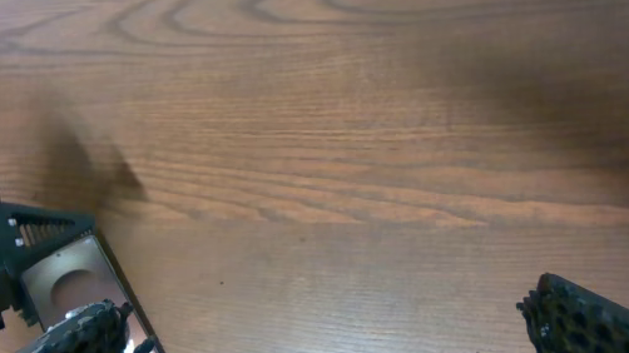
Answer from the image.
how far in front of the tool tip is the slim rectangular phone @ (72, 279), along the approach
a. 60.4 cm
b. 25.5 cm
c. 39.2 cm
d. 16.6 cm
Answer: b
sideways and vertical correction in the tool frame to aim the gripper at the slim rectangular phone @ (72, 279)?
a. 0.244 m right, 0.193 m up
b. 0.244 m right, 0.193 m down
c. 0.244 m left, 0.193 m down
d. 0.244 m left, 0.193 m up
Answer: c
